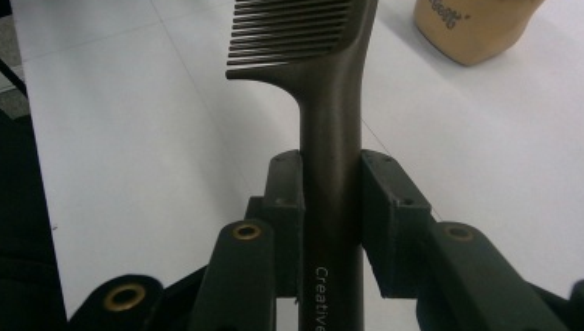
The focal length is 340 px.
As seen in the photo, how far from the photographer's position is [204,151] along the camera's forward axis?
0.220m

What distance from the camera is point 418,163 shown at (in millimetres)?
218

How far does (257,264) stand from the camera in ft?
0.197

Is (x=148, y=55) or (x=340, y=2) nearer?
(x=340, y=2)

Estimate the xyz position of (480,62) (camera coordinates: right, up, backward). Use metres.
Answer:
(0.152, 0.083, -0.267)

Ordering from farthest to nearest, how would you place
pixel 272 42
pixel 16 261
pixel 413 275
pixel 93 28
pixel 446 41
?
pixel 93 28 → pixel 446 41 → pixel 16 261 → pixel 272 42 → pixel 413 275

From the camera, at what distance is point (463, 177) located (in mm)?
213

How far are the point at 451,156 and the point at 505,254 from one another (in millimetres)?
67

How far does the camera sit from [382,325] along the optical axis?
0.169 meters

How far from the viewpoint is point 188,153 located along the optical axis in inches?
8.63

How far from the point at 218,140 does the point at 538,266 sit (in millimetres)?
204

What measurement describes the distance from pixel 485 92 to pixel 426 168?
9.0cm

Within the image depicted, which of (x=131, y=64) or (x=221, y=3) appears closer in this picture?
(x=131, y=64)

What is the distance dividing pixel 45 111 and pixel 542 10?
42.4 cm

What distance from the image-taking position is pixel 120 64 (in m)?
0.258

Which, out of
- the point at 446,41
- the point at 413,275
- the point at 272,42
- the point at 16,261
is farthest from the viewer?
the point at 446,41

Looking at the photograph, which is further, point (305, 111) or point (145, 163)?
point (145, 163)

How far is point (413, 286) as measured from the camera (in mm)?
74

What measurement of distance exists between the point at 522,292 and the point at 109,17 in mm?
334

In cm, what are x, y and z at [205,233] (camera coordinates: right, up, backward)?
(-4.8, -3.9, -19.2)

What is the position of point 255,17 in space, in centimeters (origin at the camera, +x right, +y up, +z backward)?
(-1.0, 4.2, -9.6)

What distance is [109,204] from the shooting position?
20.0 cm

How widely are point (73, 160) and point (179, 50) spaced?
11.4 cm
